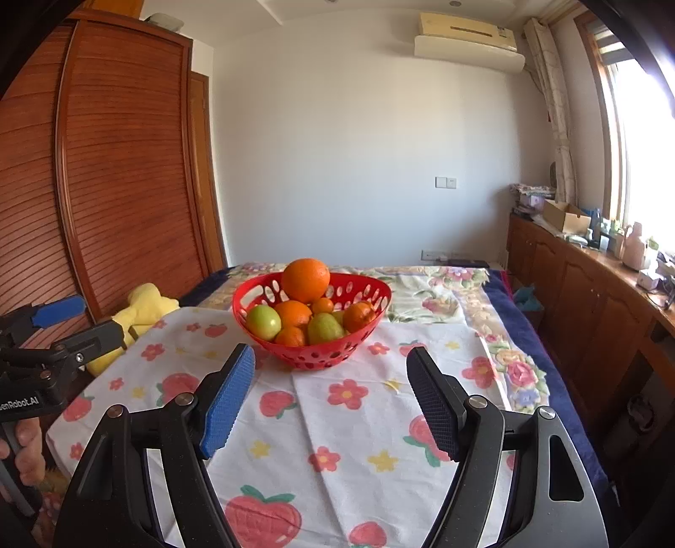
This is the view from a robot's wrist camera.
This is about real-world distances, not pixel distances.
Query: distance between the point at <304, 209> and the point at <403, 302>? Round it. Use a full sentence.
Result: Measured point to point, the point at <304, 209> and the point at <403, 302> are 133 cm apart.
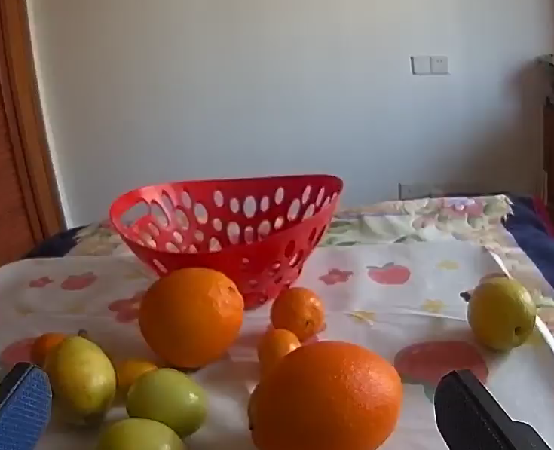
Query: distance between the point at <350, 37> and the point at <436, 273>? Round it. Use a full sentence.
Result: Measured point to point, the point at <350, 37> and the point at <436, 273> are 174 cm apart.
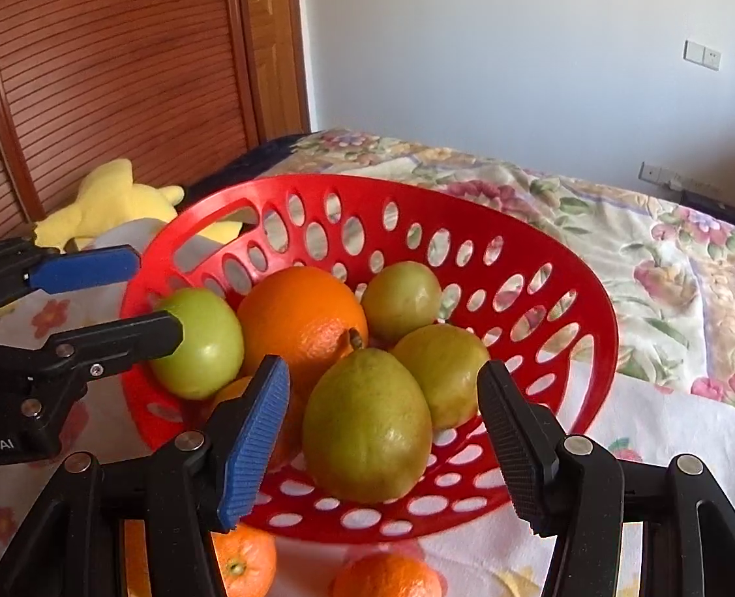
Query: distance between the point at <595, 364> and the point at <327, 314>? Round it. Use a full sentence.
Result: Measured point to point, the point at <595, 364> and the point at <327, 314> are 13 cm apart.
